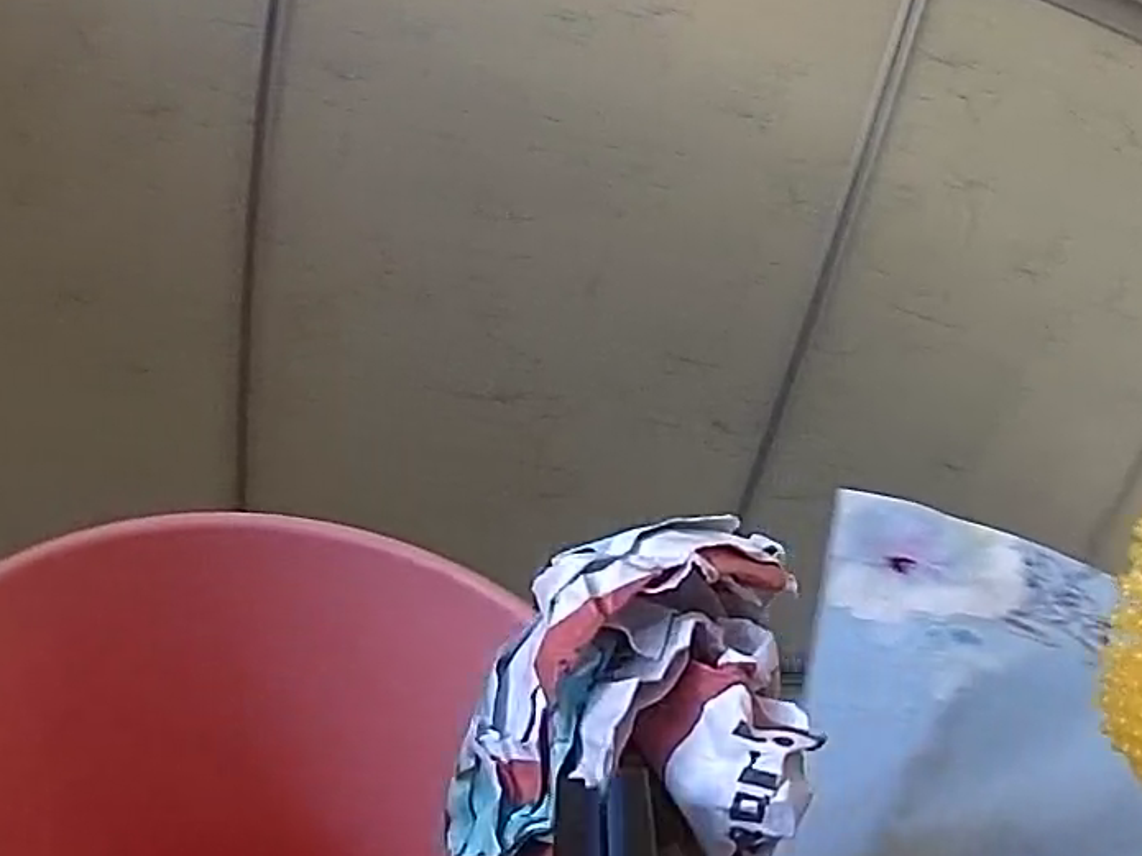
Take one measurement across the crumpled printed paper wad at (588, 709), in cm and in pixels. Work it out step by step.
Physical size ≈ 4.6 cm
Opposite edges: (471, 712), (799, 705)
Size in the image = sqrt((799 - 471)^2 + (712 - 705)^2) = 328 px
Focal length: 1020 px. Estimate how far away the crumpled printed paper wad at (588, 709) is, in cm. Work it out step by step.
Distance from the camera = focal length * physical size / size in the image = 1020 * 4.6 / 328 = 14.3 cm
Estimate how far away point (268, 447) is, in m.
0.71
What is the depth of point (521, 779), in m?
0.13
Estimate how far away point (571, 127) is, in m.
0.60
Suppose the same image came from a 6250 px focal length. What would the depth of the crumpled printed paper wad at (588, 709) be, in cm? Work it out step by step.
Distance from the camera = focal length * physical size / size in the image = 6250 * 4.6 / 328 = 87.7 cm
